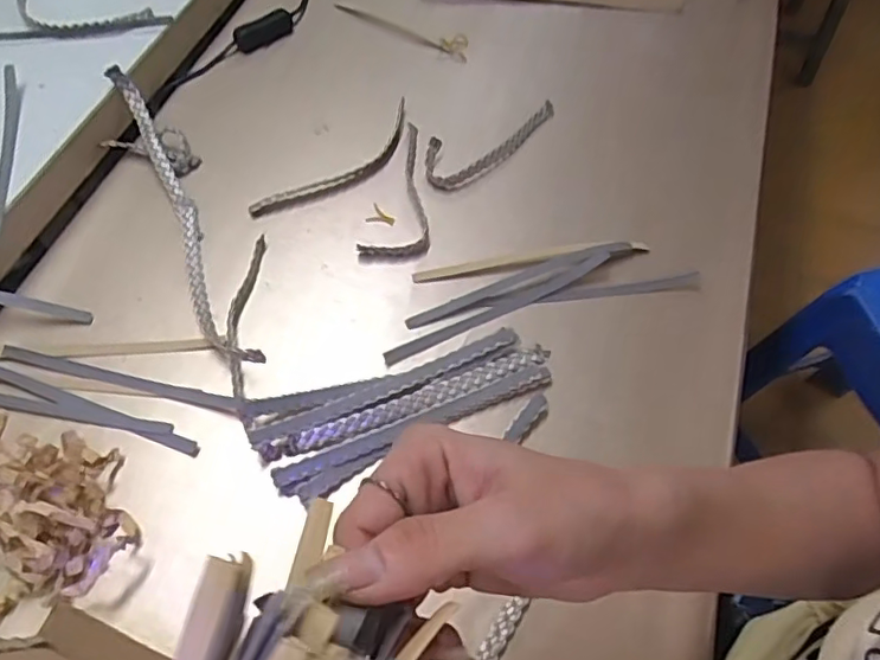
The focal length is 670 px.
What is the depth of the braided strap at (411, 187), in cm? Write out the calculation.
Endpoints: (415, 125), (360, 258)
True size ≈ 12.0 cm
Size in pixels = √((415 - 360)² + (258 - 125)²) = 144 px
Distance = focal length × true size / size in pixels = 670 × 12.0 / 144 = 55.8 cm
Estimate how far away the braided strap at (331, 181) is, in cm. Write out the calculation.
Endpoints: (252, 218), (405, 110)
True size ≈ 16.0 cm
Size in pixels = √((405 - 252)² + (218 - 110)²) = 187 px
Distance = focal length × true size / size in pixels = 670 × 16.0 / 187 = 57.3 cm
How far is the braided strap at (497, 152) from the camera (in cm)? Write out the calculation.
Endpoints: (425, 157), (553, 116)
True size ≈ 11.9 cm
Size in pixels = √((553 - 425)² + (157 - 116)²) = 134 px
Distance = focal length × true size / size in pixels = 670 × 11.9 / 134 = 59.5 cm
